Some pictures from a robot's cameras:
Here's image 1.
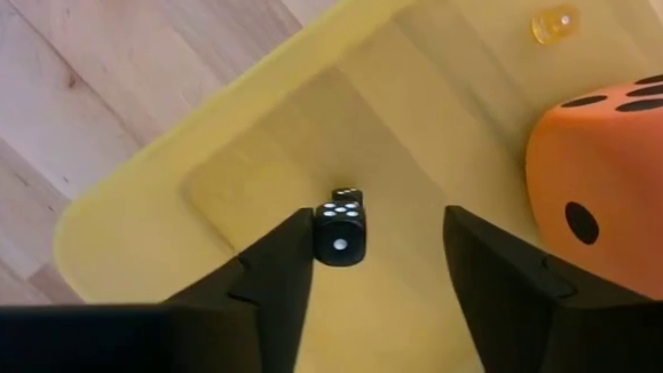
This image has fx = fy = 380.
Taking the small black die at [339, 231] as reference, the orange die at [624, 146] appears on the right side in the photo.
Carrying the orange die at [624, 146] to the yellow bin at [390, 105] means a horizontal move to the left in the frame.
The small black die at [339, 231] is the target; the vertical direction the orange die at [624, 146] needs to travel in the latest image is down.
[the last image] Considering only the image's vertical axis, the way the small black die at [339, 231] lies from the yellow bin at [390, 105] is down.
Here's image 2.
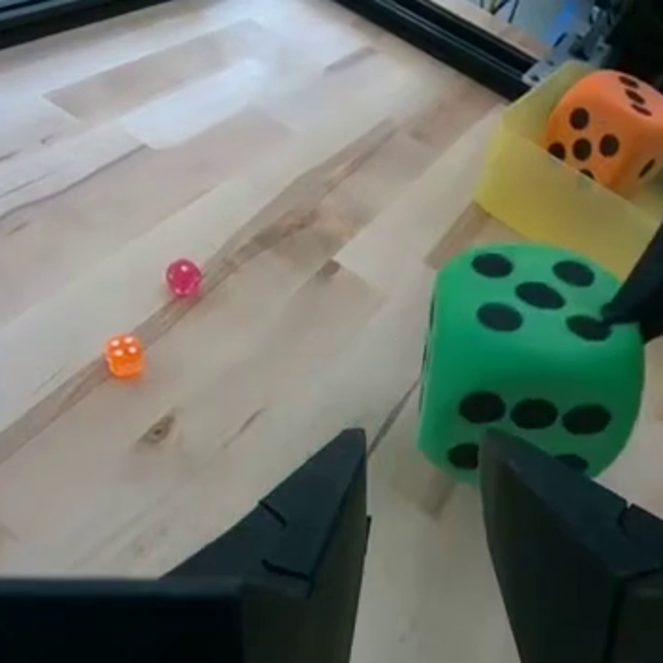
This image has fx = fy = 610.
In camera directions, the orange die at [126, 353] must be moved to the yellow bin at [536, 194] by 230 millimeters to the right, 111 millimeters up and 149 millimeters forward.
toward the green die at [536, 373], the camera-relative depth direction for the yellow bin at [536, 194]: closer
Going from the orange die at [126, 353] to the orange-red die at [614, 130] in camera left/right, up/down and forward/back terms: 292 millimeters to the right, 162 millimeters up and 164 millimeters forward.
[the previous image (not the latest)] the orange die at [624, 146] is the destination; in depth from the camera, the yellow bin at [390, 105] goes closer
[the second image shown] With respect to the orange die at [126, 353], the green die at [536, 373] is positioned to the right in the frame.
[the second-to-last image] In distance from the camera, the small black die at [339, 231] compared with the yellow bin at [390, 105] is closer.
